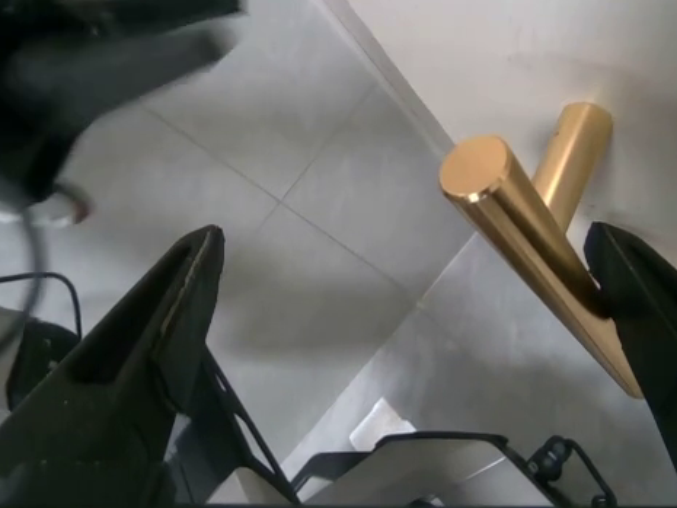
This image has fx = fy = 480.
camera to the spot at (139, 236) distance pls
(a) 128.6 centimetres (b) 59.0 centimetres
(b) 59.0 centimetres
What distance separates the spot at (618, 425) from the camera?
(a) 167.9 centimetres (b) 60.7 centimetres (c) 100.9 centimetres (d) 279.3 centimetres
(b) 60.7 centimetres
Which is closer to the camera if you compare the spot at (363, 491) and the spot at (302, 325)?
(a) the spot at (302, 325) (b) the spot at (363, 491)
(b) the spot at (363, 491)
how far is it the spot at (616, 447) to the spot at (139, 236)
(a) 24.4 centimetres (b) 40.4 centimetres (c) 66.8 centimetres
(c) 66.8 centimetres
Judging by depth only, is the spot at (610, 195) nearer to the viewer than the spot at (291, 134)?
(a) Yes (b) No
(a) Yes
